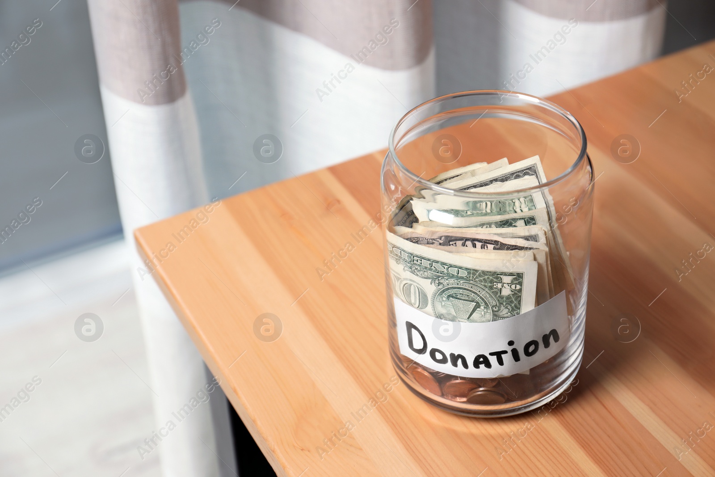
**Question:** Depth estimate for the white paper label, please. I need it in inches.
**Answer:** 21.0 in

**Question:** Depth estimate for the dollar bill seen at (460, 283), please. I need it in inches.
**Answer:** 20.3 in

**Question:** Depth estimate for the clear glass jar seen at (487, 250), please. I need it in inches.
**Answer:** 20.4 in

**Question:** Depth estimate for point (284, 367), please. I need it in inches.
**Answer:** 24.2 in

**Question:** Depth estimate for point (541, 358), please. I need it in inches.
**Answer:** 21.7 in

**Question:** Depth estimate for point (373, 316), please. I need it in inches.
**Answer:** 25.5 in

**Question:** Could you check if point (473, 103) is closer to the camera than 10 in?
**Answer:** Nope

